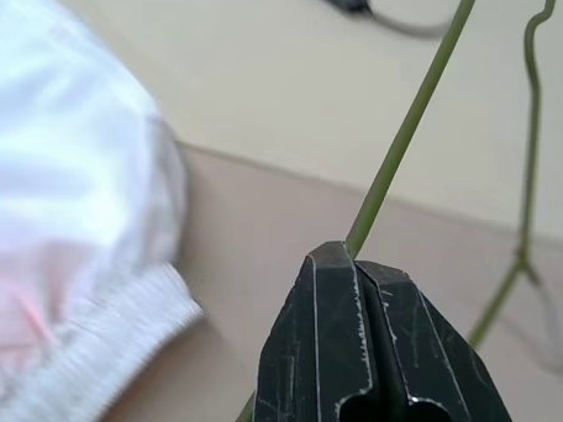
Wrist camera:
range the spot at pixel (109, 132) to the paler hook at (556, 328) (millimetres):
241
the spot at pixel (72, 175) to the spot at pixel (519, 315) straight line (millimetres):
222
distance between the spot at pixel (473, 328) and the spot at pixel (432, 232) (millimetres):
61
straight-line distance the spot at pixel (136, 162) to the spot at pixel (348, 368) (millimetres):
197
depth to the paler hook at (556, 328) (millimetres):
227
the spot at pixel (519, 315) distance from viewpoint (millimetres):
230
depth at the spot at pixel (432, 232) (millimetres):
263
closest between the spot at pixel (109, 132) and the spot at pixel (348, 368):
spot at pixel (348, 368)
